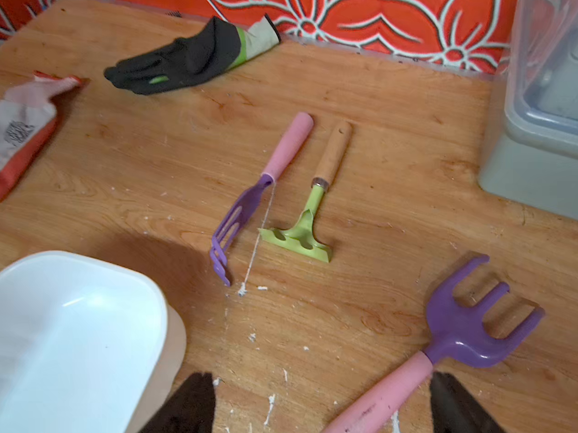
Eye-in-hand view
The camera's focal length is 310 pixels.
Along the camera's viewing axis, the wooden handle located at x=329, y=163 is 35.6 cm out.
Laterally, the wooden handle located at x=329, y=163 lies away from the gripper tips by 0.1 cm to the left.
